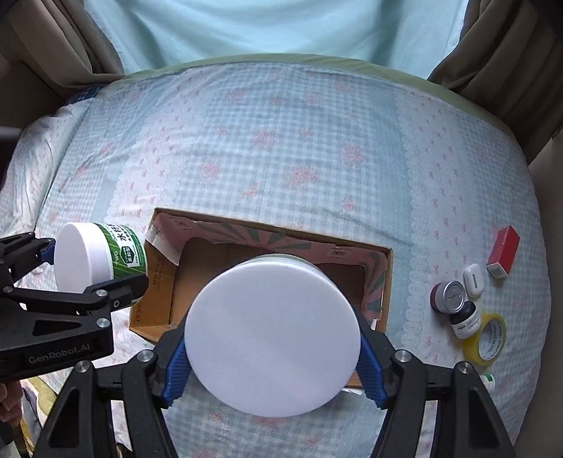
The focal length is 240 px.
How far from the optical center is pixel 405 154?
403 millimetres

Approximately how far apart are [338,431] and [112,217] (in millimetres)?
596

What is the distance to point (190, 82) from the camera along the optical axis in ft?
1.67

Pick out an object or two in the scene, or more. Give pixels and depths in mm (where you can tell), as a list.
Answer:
- blue checked cover (272, 148): 421 mm
- box (385, 289): 246 mm
- yellow tape roll (490, 337)
- red carton (505, 247)
- pale green jar (272, 339): 75 mm
- white case (473, 280)

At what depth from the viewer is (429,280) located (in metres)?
0.33

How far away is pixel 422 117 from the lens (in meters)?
0.43

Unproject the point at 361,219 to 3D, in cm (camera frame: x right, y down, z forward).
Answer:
(13.1, -1.7, 36.8)

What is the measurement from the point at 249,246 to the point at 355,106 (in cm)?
37.6

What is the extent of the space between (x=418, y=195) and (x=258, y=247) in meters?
0.30

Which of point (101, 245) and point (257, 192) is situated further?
point (257, 192)

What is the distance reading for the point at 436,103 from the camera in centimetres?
44.0

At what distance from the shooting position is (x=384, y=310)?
23.9cm

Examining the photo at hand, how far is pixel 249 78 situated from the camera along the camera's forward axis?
1.615 ft

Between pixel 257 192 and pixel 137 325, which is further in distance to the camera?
pixel 257 192

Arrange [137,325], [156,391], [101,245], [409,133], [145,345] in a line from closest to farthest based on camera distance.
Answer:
[156,391]
[101,245]
[137,325]
[145,345]
[409,133]

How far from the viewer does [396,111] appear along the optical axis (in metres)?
0.44

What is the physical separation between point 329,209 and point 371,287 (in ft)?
0.47

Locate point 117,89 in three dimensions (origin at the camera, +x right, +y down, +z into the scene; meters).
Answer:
(-0.563, -0.509, 0.558)
